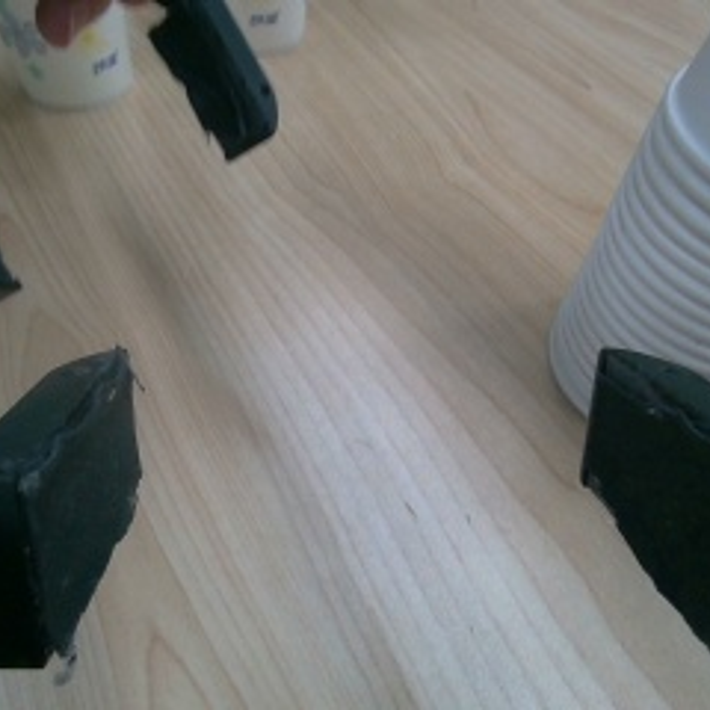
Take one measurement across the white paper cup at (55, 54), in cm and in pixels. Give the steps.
Physical size ≈ 5.2 cm
Opposite edges: (10, 54), (128, 54)
Size in pixels = 128 − 10 = 118 px
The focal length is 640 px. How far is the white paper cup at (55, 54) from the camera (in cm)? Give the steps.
Distance = focal length × physical size ÷ size in pixels = 640 × 5.2 ÷ 118 = 28.2 cm
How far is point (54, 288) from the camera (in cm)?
24.3
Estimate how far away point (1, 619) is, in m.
0.069
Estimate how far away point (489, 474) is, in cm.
19.7
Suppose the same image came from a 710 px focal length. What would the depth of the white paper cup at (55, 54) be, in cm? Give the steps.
Distance = focal length × physical size ÷ size in pixels = 710 × 5.2 ÷ 118 = 31.3 cm
